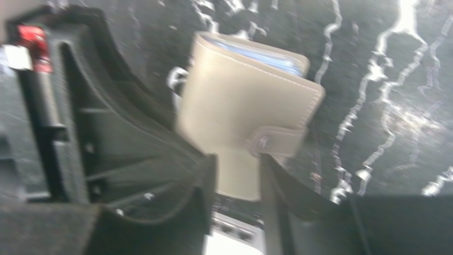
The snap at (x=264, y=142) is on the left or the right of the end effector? Right.
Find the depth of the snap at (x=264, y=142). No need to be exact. 175 mm.
